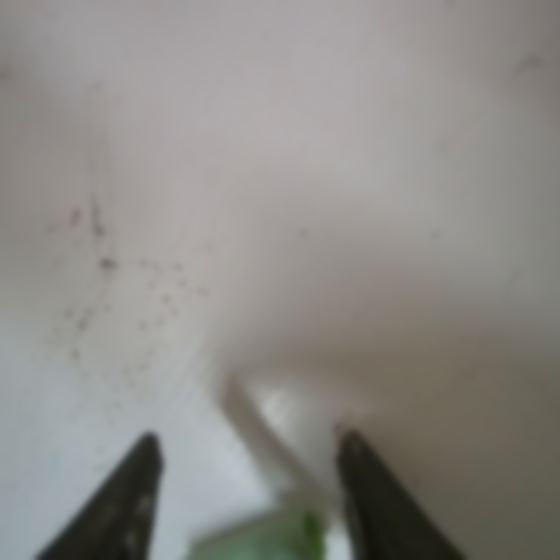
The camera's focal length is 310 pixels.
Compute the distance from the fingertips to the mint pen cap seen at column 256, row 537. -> 0.03 metres
